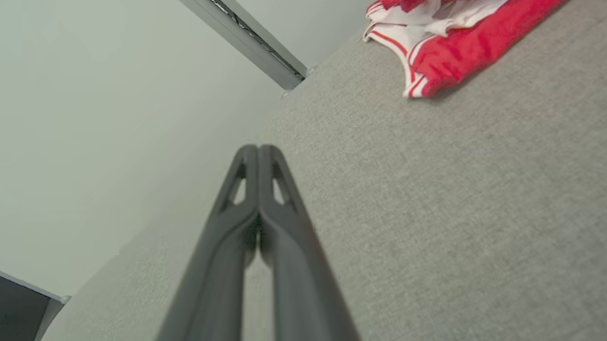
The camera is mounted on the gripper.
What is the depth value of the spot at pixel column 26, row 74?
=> Approx. 26.3 in.
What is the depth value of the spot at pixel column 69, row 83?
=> Approx. 27.2 in.
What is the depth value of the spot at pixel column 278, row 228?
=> Approx. 3.0 in.
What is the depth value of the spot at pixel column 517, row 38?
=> Approx. 9.0 in.
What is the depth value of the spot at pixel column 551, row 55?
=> Approx. 8.3 in.
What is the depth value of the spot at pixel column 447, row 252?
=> Approx. 7.6 in.
